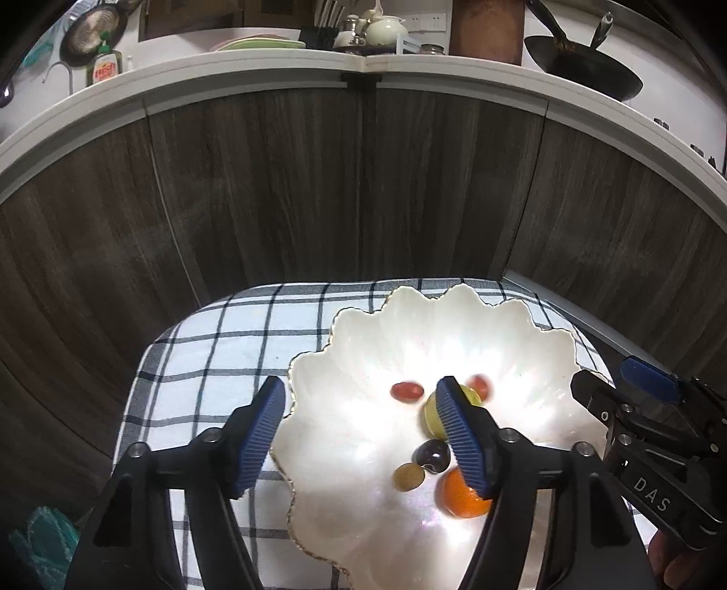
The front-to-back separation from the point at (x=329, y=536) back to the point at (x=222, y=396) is 11 cm.
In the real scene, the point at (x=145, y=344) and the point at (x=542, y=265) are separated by 73 cm, point to point.
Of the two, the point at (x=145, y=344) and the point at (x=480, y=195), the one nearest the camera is the point at (x=145, y=344).
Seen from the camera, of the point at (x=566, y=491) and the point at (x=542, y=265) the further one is the point at (x=542, y=265).
